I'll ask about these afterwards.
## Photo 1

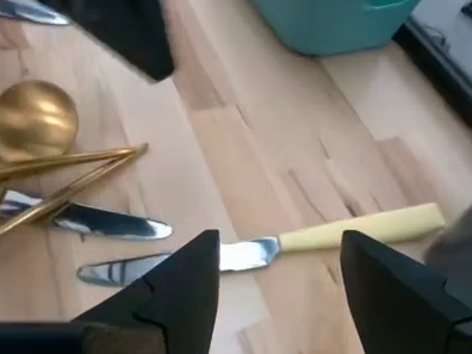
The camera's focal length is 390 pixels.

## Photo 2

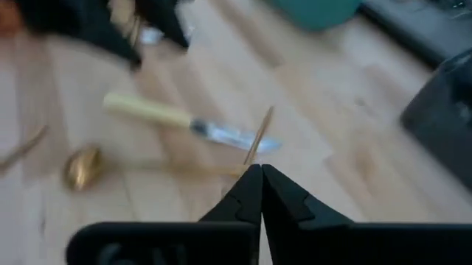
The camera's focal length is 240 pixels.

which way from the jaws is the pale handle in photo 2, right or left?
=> Left.
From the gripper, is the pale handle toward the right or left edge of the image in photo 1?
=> Right.
